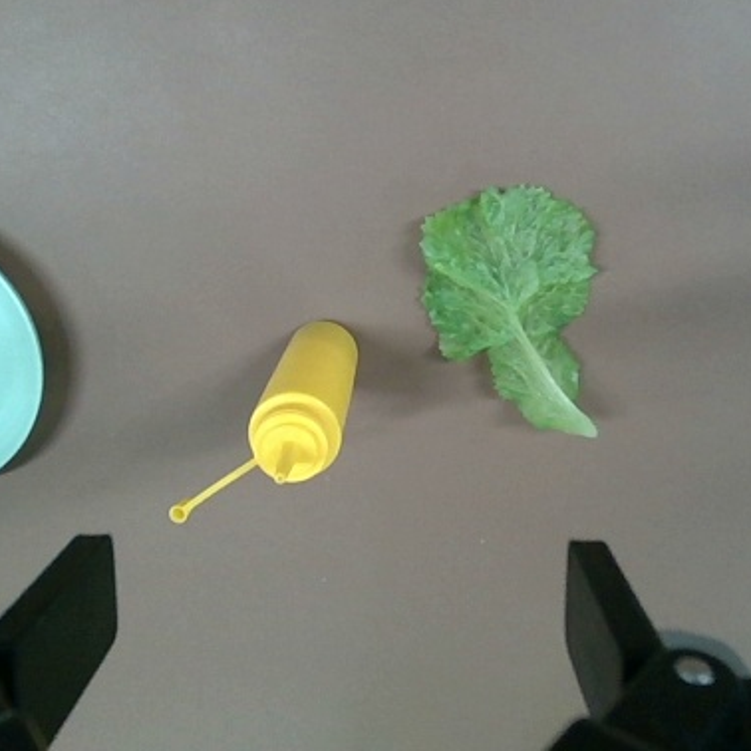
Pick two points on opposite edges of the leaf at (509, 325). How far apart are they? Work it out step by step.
Real span ≈ 13.8 cm
Edge pixels: (509, 189), (509, 400)
Span in pixels = 400 − 189 = 211 px
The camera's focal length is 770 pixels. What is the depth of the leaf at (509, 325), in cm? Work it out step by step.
Distance = focal length × real span / span in pixels = 770 × 13.8 / 211 = 50.4 cm
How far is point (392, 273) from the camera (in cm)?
51.2
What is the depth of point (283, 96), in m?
0.487
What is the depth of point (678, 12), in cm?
46.6
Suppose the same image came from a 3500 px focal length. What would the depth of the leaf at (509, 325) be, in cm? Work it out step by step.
Distance = focal length × real span / span in pixels = 3500 × 13.8 / 211 = 228.9 cm
